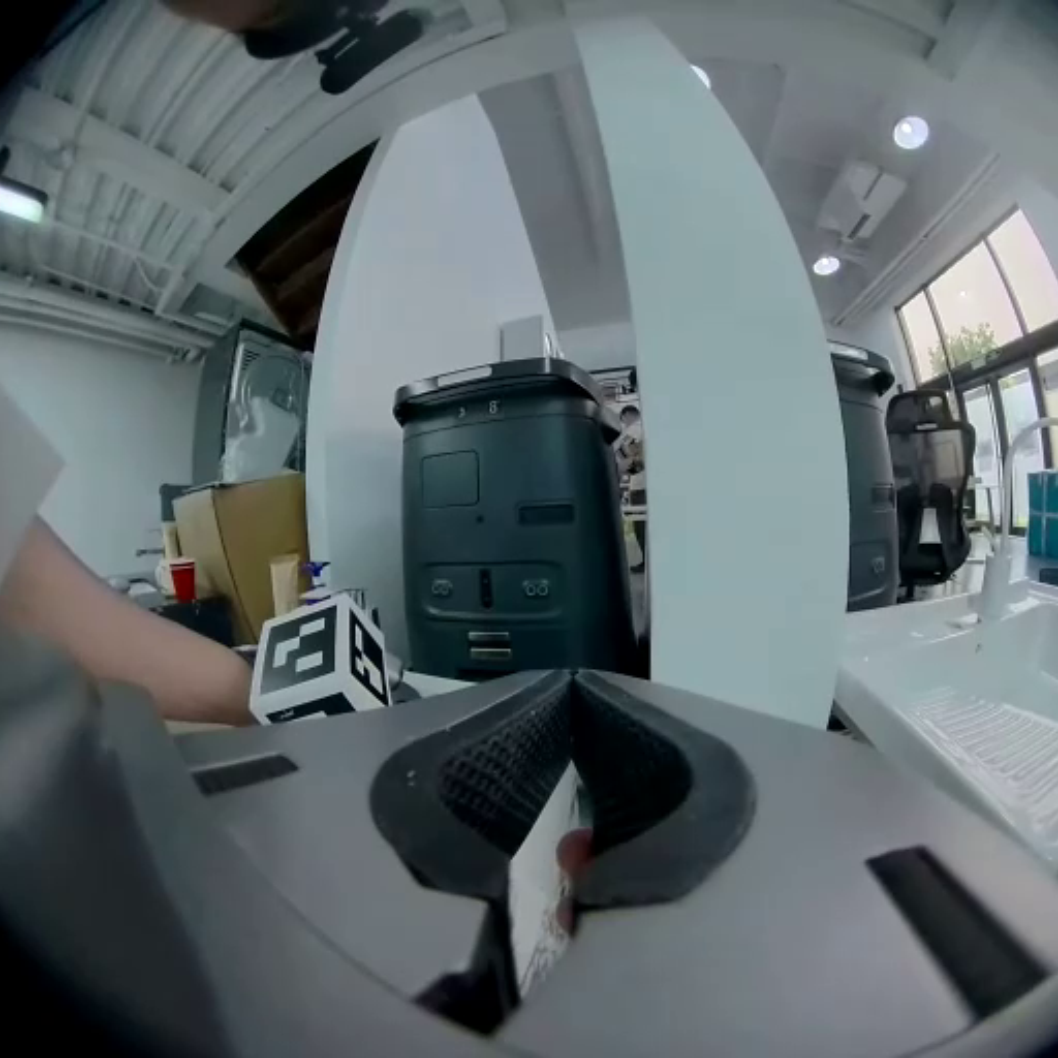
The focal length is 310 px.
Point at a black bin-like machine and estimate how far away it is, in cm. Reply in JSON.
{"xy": [517, 579], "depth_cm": 66.8}
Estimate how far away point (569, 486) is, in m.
0.665
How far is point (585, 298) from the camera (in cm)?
460.9
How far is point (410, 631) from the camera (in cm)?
75.0
